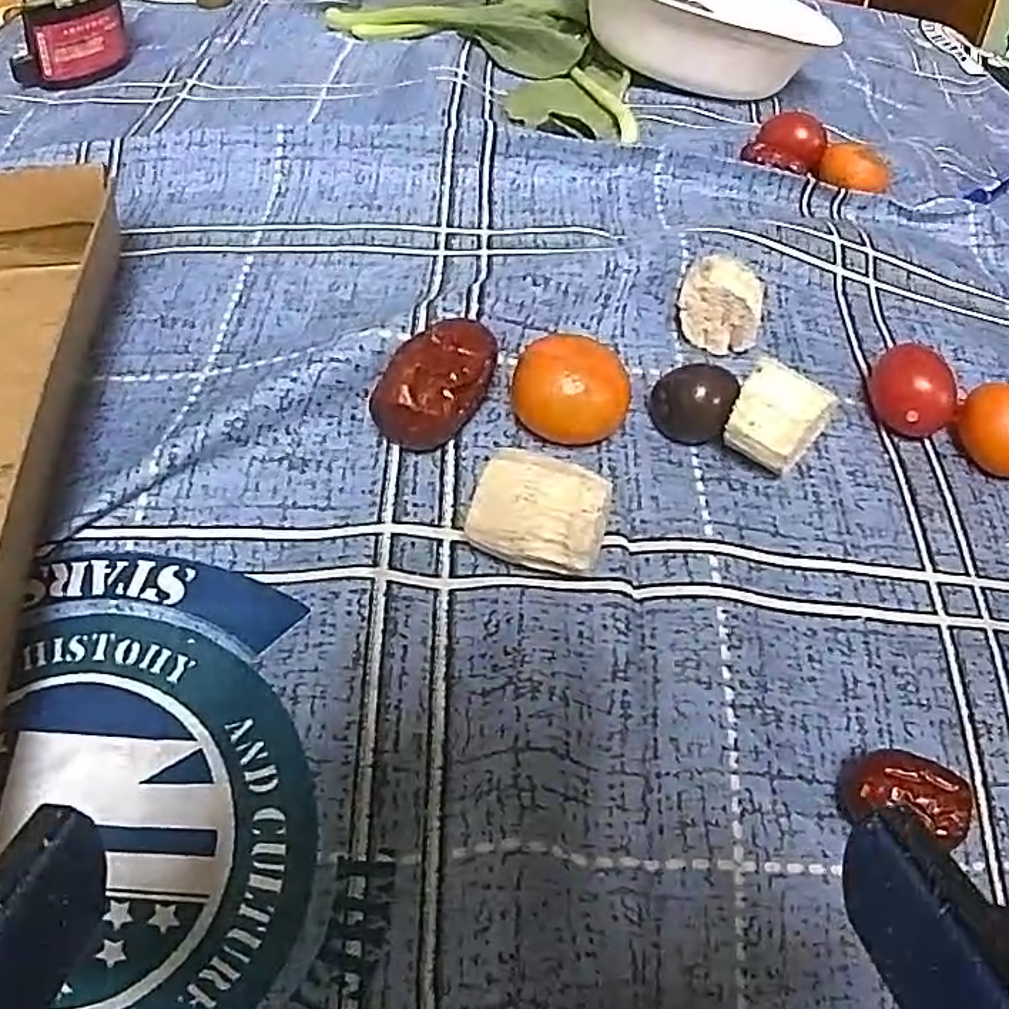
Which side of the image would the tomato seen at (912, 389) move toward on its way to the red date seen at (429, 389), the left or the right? Left.
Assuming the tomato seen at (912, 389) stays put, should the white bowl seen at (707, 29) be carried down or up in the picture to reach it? Down.
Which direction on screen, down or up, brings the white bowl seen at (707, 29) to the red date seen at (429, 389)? Down.
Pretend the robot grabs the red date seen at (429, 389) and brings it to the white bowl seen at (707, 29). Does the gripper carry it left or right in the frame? Right.
